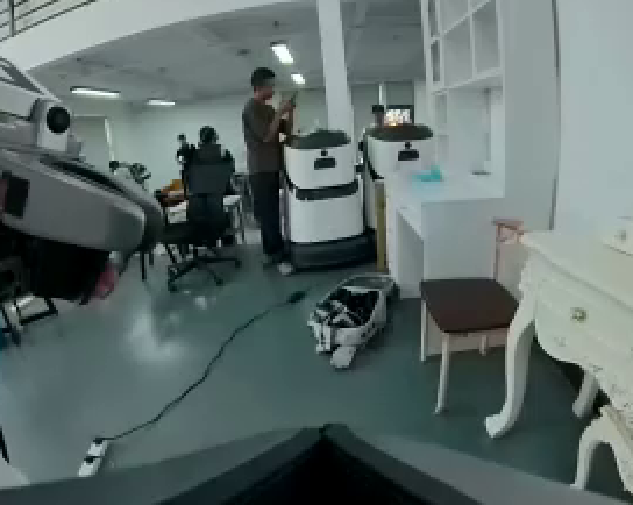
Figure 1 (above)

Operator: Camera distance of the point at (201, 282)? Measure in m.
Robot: Approx. 2.99 m
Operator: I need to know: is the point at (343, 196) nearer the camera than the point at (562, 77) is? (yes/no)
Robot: No
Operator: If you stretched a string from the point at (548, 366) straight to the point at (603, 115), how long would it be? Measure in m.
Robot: Approx. 1.15 m
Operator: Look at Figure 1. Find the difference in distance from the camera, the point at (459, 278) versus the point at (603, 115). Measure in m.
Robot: Approx. 0.53 m
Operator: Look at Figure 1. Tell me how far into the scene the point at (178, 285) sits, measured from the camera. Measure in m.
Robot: Approx. 3.02 m
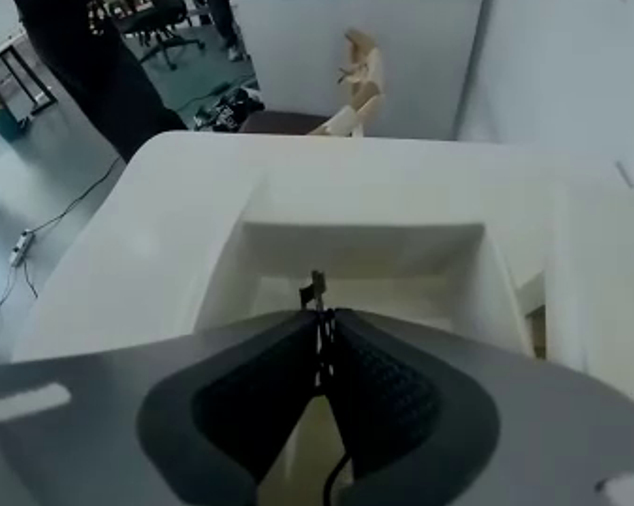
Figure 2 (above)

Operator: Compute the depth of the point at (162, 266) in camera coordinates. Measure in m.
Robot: Approx. 0.20 m
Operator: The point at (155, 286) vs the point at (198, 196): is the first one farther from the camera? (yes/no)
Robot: No
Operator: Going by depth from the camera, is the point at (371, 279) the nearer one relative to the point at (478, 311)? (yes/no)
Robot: No
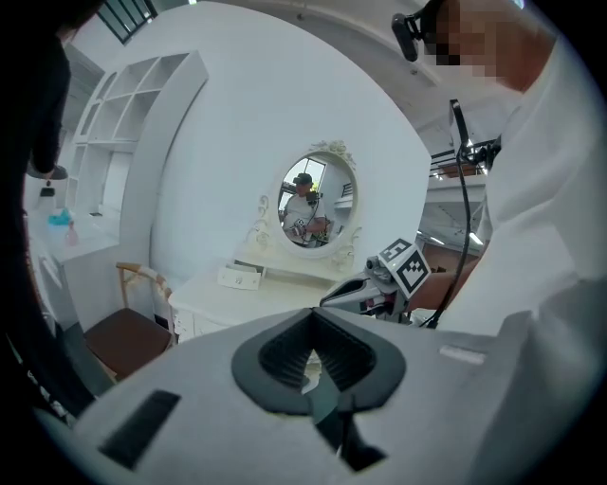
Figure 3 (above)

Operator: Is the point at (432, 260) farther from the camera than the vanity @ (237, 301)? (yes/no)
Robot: Yes
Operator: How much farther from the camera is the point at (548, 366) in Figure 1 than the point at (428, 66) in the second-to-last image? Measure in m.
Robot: 0.85 m
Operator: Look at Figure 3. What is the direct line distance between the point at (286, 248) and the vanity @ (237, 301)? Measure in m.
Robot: Approx. 0.42 m
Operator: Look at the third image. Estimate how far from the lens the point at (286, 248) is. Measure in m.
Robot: Approx. 0.84 m
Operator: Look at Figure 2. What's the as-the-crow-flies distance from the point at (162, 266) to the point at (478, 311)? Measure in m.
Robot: Approx. 0.20 m
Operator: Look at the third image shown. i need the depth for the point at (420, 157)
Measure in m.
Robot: Approx. 1.01 m
